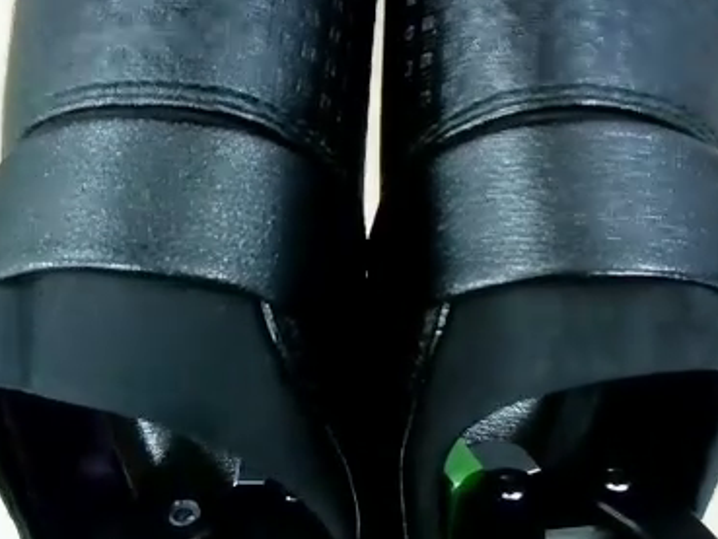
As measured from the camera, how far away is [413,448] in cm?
9.9

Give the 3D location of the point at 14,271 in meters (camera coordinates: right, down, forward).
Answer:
(-0.049, 0.001, 0.092)

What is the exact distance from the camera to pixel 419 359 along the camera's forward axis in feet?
0.329

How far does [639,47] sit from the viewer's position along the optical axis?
97 mm

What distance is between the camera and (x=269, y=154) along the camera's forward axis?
100mm

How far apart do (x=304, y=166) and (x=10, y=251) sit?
0.046 metres

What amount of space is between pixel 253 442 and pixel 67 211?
4.1cm

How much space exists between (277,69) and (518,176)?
0.039 metres

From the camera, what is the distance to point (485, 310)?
0.094 m

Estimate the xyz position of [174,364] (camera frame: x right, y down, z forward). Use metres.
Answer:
(-0.024, 0.013, 0.089)

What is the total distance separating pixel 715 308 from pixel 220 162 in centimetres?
7.3

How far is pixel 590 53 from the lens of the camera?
0.316ft

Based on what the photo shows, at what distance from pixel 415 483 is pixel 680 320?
0.044 metres

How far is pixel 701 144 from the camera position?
0.096 meters

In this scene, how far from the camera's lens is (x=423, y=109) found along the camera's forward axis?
0.357 ft

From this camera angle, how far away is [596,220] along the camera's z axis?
0.091 meters

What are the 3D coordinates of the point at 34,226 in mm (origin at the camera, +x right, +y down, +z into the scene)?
(-46, -6, 93)
